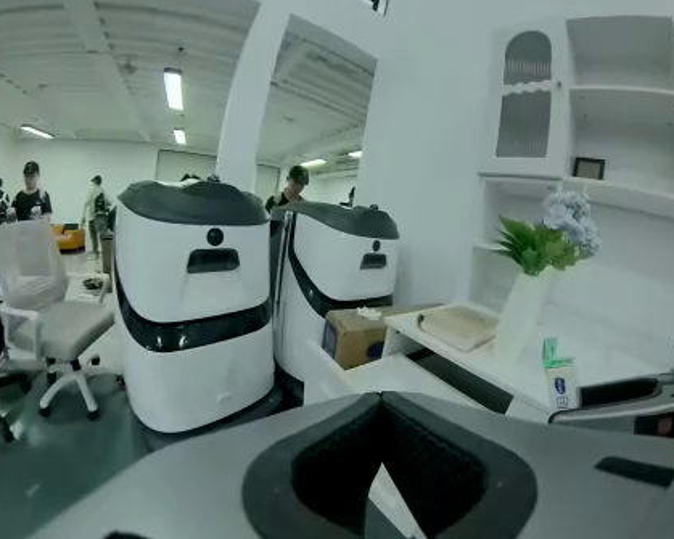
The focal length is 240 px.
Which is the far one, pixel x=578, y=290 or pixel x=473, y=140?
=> pixel x=473, y=140
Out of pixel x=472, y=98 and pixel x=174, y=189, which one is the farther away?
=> pixel x=472, y=98
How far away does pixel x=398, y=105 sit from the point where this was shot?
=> 143.9 cm
